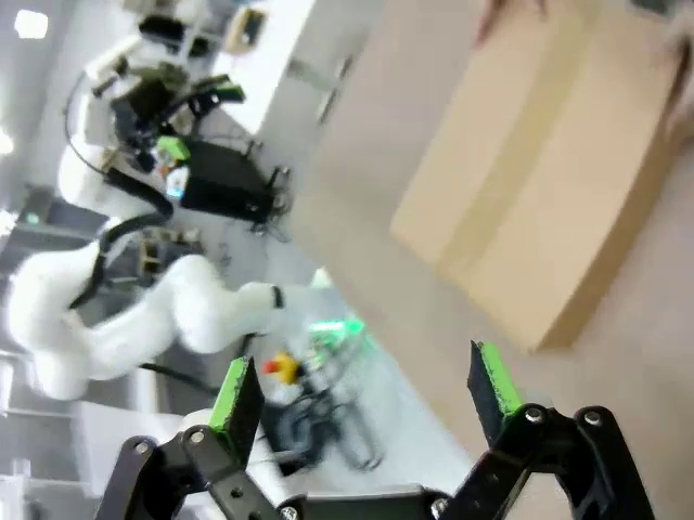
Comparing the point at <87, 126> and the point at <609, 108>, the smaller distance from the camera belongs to the point at <609, 108>.
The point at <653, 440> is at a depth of twenty-nine centimetres.
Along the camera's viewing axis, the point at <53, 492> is one hundred ninety-four centimetres out.
